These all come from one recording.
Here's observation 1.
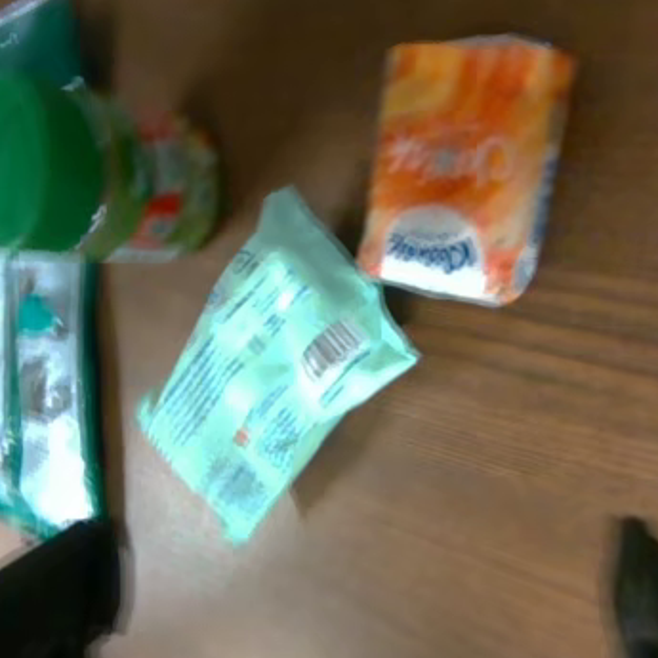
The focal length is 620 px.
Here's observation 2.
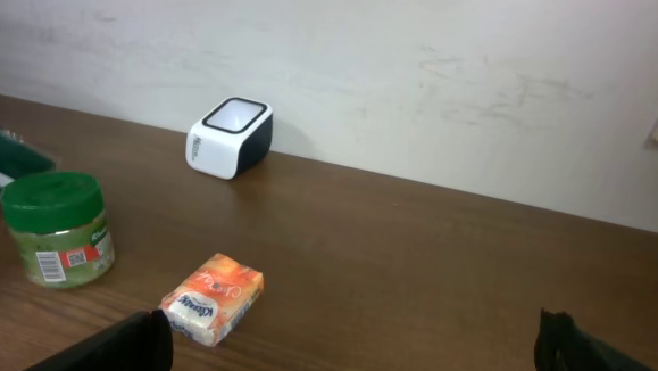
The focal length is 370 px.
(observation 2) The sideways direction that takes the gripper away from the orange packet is right.
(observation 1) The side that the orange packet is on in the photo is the right.
